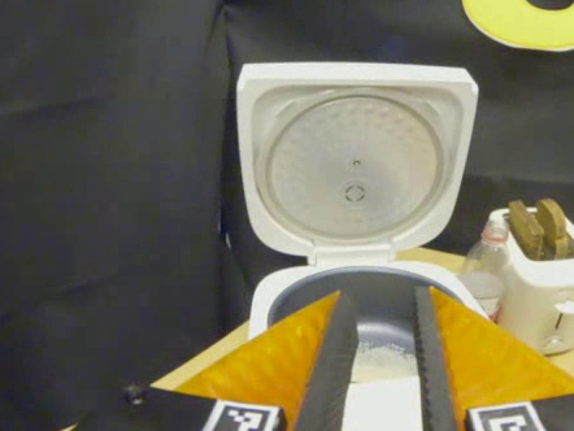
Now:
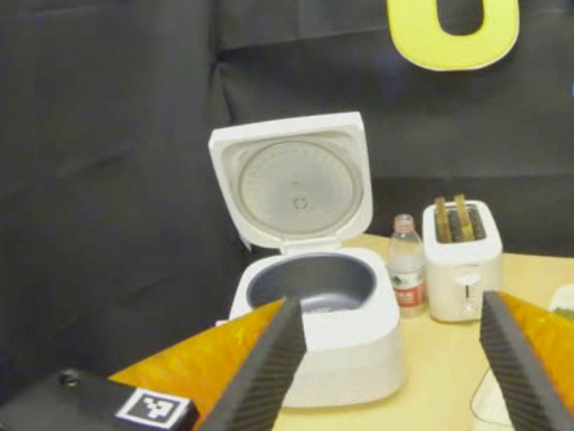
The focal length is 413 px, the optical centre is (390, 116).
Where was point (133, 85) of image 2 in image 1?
[119, 11]
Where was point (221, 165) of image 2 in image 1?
[249, 120]
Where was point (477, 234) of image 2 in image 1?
[572, 250]
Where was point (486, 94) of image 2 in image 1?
[557, 83]
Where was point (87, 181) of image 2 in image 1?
[34, 130]
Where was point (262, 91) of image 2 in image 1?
[278, 45]
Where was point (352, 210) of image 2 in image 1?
[427, 207]
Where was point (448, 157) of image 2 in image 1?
[502, 153]
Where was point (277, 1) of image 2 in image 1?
out of view
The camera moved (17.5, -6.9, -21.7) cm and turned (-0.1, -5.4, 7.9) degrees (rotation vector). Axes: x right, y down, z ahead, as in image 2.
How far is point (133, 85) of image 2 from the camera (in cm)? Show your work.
In image 1: (119, 11)
Lens distortion: too large to triangulate
Depth by eye ≈ 92.1 cm
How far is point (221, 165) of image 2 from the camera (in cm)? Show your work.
In image 1: (249, 120)
Lens distortion: too large to triangulate
Depth by eye ≈ 64.6 cm
